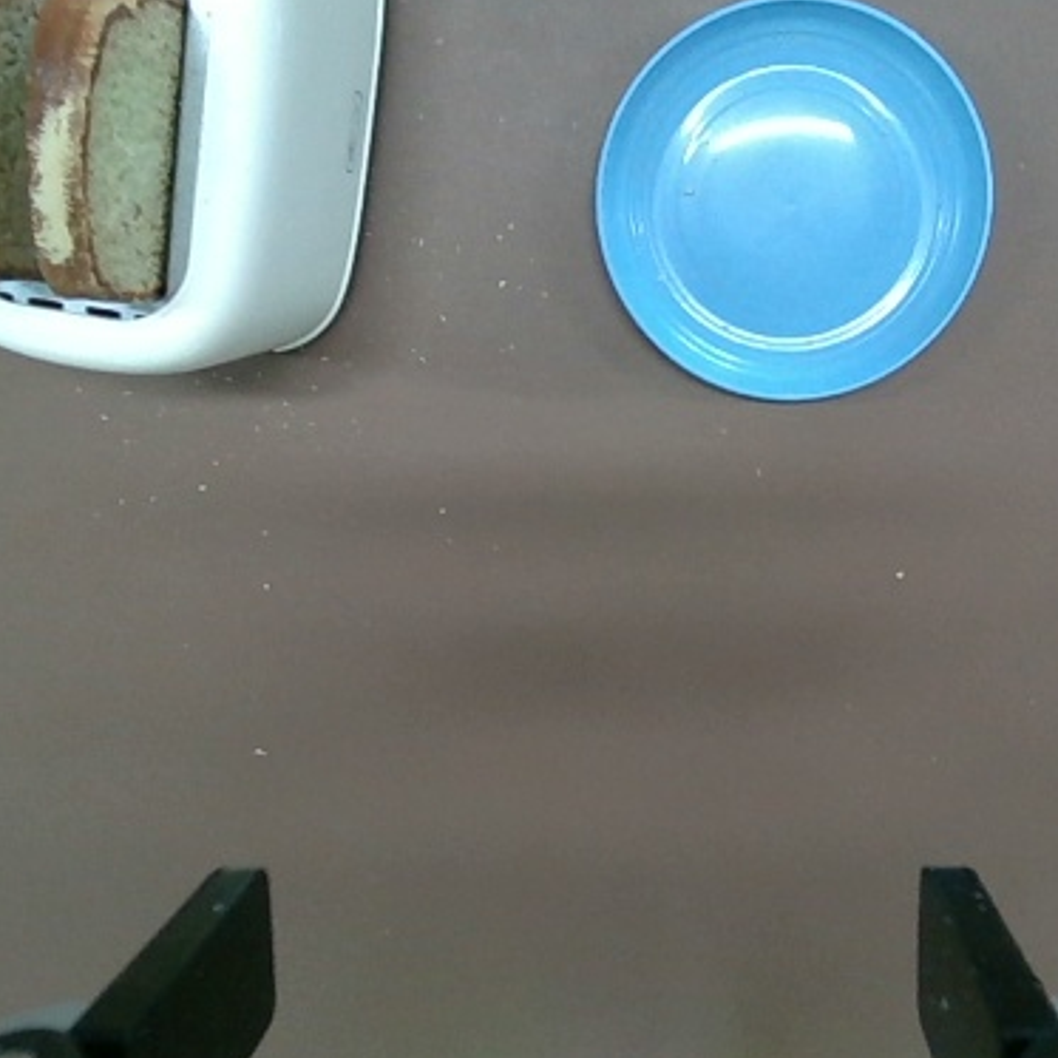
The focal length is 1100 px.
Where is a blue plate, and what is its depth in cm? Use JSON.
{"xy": [792, 185], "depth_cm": 56.5}
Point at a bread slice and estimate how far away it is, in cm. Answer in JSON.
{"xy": [112, 38], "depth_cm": 34.4}
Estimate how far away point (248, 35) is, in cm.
40.0
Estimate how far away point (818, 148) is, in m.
0.560
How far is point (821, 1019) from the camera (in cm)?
68.2
